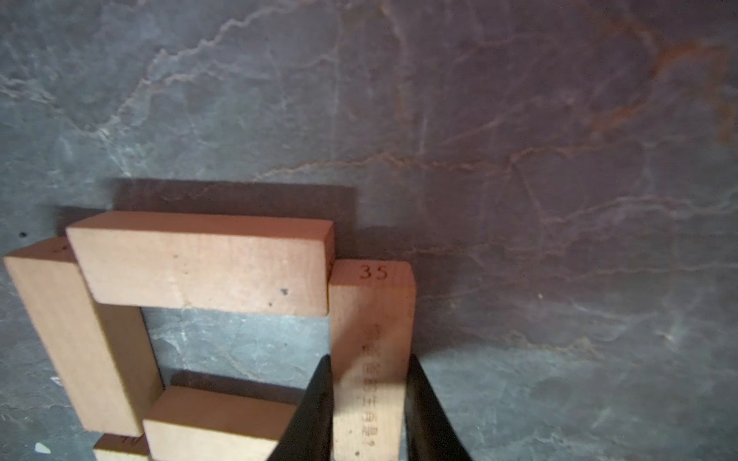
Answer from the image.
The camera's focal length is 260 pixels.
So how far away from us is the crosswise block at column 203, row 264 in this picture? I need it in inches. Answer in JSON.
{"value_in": 2.9}
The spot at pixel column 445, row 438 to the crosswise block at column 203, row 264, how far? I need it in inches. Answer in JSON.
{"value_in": 2.9}
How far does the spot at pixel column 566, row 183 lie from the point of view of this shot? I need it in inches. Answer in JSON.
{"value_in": 2.9}
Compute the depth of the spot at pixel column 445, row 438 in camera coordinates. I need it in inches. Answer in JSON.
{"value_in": 2.2}
